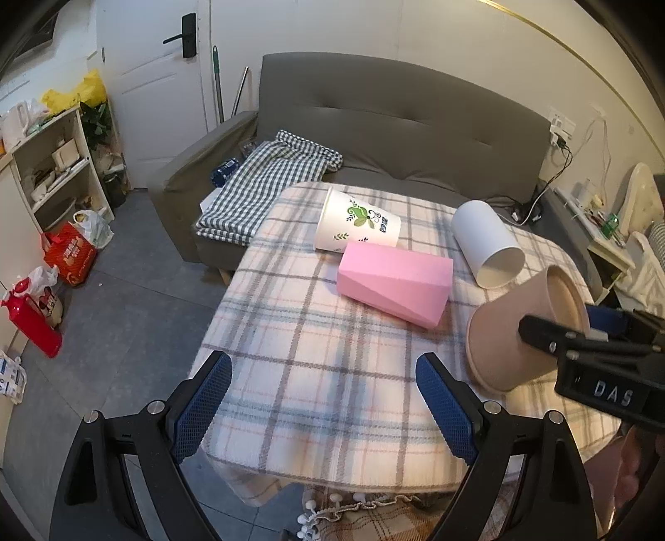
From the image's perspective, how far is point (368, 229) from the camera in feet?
0.79

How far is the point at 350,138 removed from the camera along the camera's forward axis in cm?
81.8

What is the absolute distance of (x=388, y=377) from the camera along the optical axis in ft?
0.64

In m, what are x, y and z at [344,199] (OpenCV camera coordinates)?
(0.021, -0.084, 0.241)

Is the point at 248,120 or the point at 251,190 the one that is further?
the point at 248,120

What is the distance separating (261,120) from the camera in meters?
0.83

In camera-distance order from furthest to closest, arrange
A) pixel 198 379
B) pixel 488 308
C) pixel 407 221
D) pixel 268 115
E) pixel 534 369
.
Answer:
pixel 268 115 > pixel 407 221 > pixel 488 308 > pixel 534 369 > pixel 198 379

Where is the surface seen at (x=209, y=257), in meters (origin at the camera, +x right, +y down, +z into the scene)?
(-0.334, -0.081, 0.696)

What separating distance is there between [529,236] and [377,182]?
21.93 inches

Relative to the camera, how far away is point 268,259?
0.27 m

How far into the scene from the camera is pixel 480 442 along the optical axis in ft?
0.18

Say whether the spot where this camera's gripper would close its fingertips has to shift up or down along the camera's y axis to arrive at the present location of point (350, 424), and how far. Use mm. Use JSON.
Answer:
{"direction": "down", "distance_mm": 69}

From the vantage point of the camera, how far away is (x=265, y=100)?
0.78m

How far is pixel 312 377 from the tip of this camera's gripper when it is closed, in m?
0.07

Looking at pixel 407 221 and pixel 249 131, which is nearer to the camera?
pixel 407 221

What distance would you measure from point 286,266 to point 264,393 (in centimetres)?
13.5

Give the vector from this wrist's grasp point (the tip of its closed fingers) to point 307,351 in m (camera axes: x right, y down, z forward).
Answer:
(-0.013, 0.020, 0.077)

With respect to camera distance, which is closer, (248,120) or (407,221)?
(407,221)

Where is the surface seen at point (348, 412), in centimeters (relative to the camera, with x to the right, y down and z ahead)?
(1.9, 9.6, 17.6)

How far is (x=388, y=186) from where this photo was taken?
0.80m

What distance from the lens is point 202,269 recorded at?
3.093ft

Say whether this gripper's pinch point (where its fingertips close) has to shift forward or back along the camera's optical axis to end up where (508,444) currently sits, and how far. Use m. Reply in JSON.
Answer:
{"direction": "back", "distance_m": 0.082}

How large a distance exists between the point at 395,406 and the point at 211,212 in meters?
0.64

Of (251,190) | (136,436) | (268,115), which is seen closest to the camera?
(136,436)

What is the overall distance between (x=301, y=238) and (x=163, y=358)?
0.70 metres

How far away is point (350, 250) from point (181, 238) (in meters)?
0.67

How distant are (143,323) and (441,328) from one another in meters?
0.95
